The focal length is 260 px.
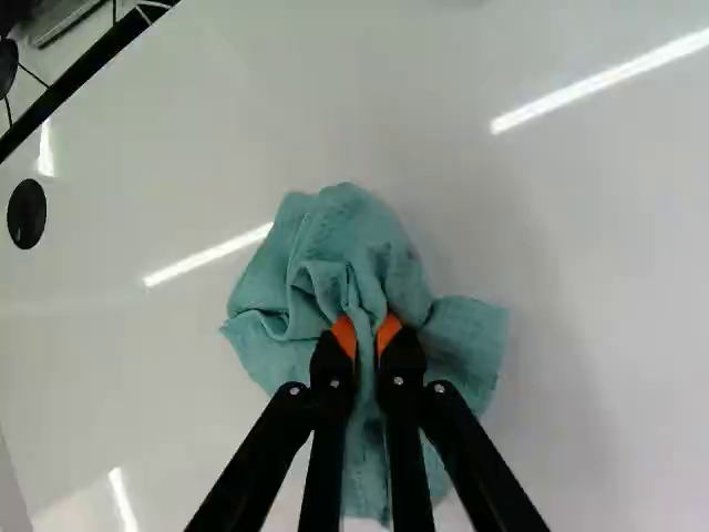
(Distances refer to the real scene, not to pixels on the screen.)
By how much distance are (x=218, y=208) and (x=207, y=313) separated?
100 millimetres

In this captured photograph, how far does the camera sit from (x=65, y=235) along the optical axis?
0.999 feet

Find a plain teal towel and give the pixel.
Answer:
(332, 238)

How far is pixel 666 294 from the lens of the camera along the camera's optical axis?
0.163m

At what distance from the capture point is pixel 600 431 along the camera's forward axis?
17.4cm

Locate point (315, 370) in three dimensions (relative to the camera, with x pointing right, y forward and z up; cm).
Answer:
(-2.3, 12.7, -4.5)

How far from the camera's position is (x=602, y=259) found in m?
0.173

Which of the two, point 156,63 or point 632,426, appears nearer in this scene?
point 632,426

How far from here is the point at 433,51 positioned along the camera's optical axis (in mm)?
199

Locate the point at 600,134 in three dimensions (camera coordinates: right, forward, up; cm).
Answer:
(15.8, 17.2, 9.4)

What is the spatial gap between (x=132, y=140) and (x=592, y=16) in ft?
1.368

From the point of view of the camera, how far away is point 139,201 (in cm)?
27.4

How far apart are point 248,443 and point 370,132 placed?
0.216 metres

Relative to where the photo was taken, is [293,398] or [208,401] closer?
[293,398]

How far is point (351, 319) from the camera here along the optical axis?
0.474 ft

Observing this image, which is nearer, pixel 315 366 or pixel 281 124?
pixel 315 366

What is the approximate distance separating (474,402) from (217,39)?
1.235 feet

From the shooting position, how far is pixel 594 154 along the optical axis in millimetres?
173
